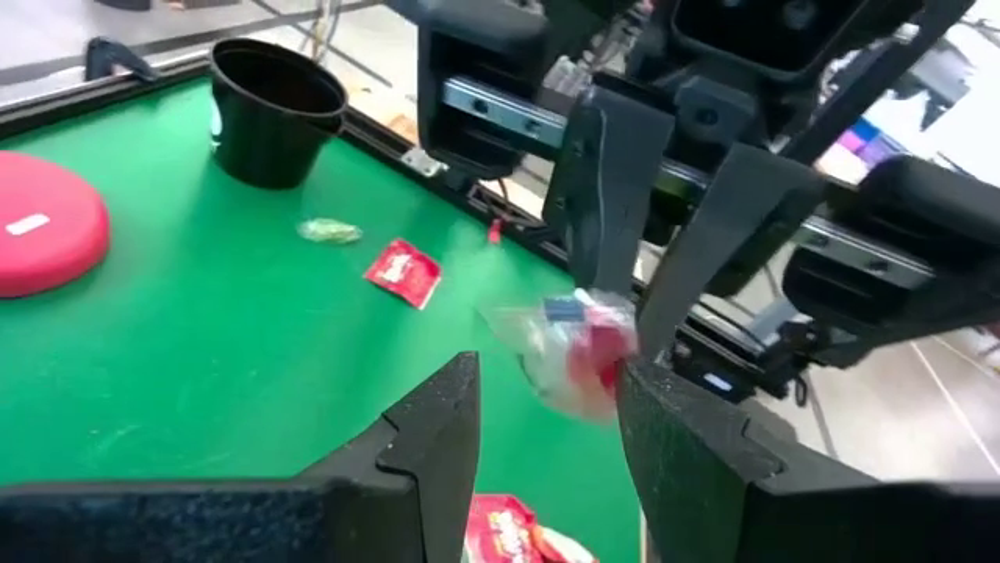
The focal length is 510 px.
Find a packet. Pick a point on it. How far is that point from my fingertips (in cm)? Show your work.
Where the fingertips would meet: pixel (551, 374), depth: about 11.0 cm
Packet: pixel (577, 347), depth: about 11.9 cm
Ahead = object depth - fingertip depth = 11.9 - 11.0 = 0.9 cm
Right of the fingertips: about 0.7 cm
Down from the fingertips: about -0.5 cm
Straight-line distance = sqrt(ahead^2 + right^2 + down^2) = sqrt(0.9^2 + 0.7^2 + (-0.5)^2) = 1.2 cm
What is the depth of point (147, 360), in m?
0.39
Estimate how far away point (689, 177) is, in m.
0.16
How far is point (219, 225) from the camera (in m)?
0.52
